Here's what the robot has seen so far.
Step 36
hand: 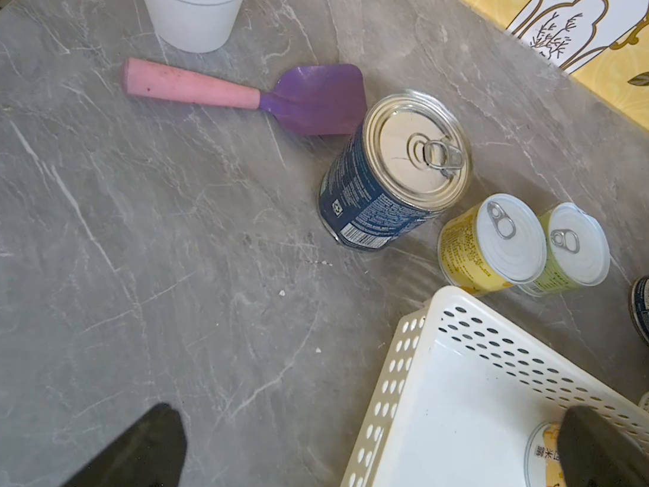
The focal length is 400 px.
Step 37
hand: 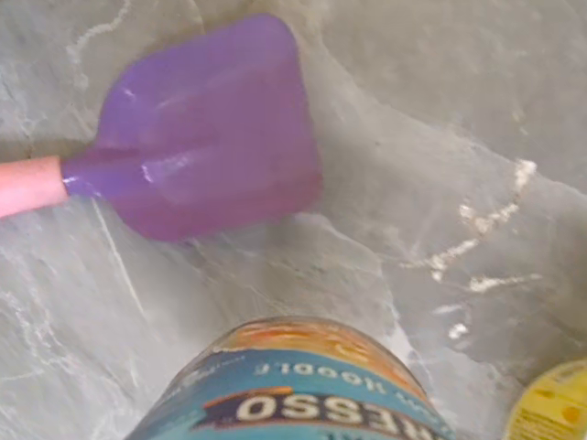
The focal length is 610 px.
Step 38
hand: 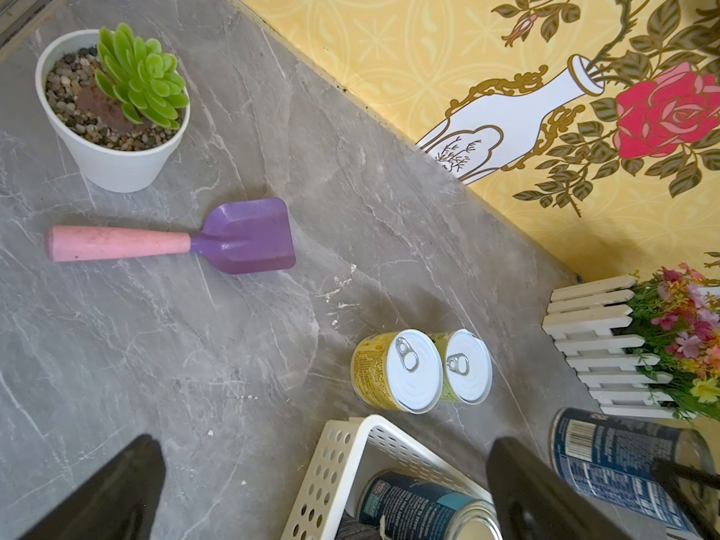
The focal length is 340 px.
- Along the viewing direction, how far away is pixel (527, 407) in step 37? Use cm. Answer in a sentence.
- The estimated depth of pixel (527, 407) in step 37 from the camera is 24.4 cm.
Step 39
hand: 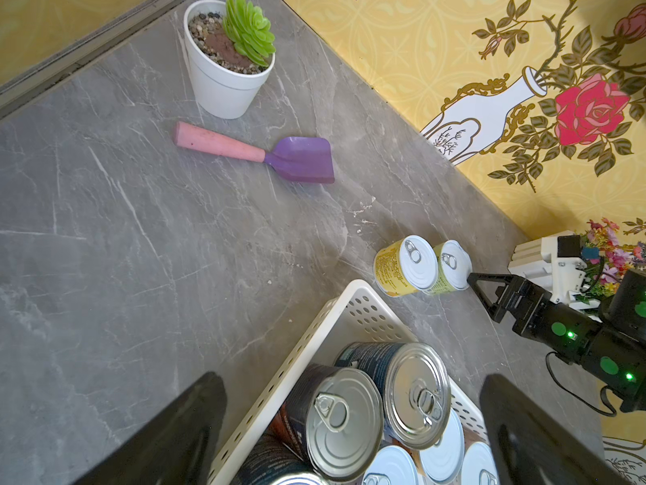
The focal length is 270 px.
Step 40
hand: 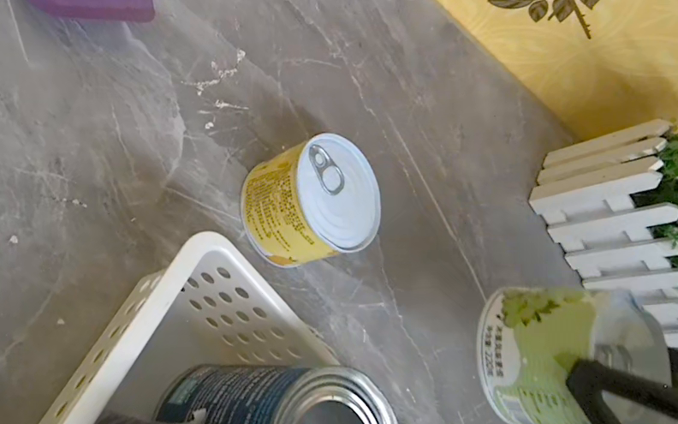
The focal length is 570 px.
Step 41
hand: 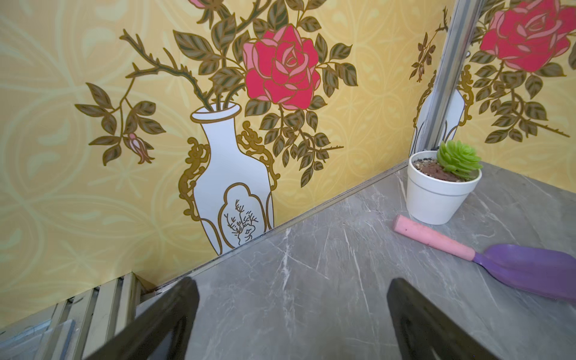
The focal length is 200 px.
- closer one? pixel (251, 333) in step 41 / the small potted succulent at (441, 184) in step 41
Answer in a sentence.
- Of the small potted succulent at (441, 184) in step 41 and pixel (251, 333) in step 41, the one nearer the lens is pixel (251, 333) in step 41.
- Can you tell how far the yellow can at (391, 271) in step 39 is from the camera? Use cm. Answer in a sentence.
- The yellow can at (391, 271) in step 39 has a depth from the camera of 37.1 cm.
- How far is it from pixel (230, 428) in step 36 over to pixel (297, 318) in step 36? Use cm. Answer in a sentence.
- In the real scene, pixel (230, 428) in step 36 and pixel (297, 318) in step 36 are separated by 8.2 cm, point to point.
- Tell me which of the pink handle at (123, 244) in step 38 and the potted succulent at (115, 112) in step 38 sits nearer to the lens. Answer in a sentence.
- Comparing the pink handle at (123, 244) in step 38 with the potted succulent at (115, 112) in step 38, the nearer to the camera is the potted succulent.
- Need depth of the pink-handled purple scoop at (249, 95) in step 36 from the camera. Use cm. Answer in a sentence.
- The picture puts the pink-handled purple scoop at (249, 95) in step 36 at a depth of 33.5 cm.
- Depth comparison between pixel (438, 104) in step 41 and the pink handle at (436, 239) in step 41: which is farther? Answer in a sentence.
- Between pixel (438, 104) in step 41 and the pink handle at (436, 239) in step 41, the more distant from the lens is pixel (438, 104) in step 41.
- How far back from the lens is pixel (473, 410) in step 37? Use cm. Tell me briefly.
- The camera depth at pixel (473, 410) in step 37 is 25.3 cm.
